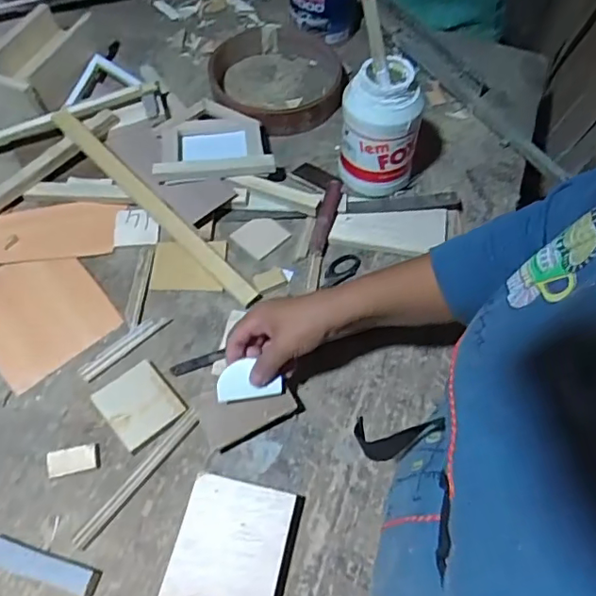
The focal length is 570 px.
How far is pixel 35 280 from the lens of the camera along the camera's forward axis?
2.214 ft

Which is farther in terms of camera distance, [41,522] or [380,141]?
[380,141]

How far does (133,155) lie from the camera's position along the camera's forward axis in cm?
75.0

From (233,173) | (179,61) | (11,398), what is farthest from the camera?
(179,61)

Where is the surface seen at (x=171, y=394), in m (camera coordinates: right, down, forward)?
(-0.134, 0.102, 0.600)

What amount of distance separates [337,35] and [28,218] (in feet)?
1.724

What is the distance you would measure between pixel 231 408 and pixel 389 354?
18.5 centimetres

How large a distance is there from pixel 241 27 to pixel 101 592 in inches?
31.87

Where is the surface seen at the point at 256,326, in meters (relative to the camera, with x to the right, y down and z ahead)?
(-0.040, 0.027, 0.541)

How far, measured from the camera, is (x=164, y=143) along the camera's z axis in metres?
0.769

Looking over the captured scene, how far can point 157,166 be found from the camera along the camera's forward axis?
2.337 feet

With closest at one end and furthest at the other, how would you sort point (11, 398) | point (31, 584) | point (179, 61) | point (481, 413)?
point (481, 413) → point (31, 584) → point (11, 398) → point (179, 61)

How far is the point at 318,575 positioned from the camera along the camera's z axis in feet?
1.676

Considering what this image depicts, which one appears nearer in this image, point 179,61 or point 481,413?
point 481,413

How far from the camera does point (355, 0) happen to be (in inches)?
33.32

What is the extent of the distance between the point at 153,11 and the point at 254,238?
493mm

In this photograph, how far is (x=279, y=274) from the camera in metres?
0.673

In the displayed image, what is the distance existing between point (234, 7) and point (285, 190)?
424mm

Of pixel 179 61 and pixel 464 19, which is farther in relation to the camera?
pixel 464 19

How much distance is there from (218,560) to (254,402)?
0.474ft

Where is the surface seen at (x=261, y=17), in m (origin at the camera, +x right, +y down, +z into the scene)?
(-0.059, -0.454, 0.917)

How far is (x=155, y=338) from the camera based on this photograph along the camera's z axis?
0.632m

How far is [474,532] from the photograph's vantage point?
0.919 feet
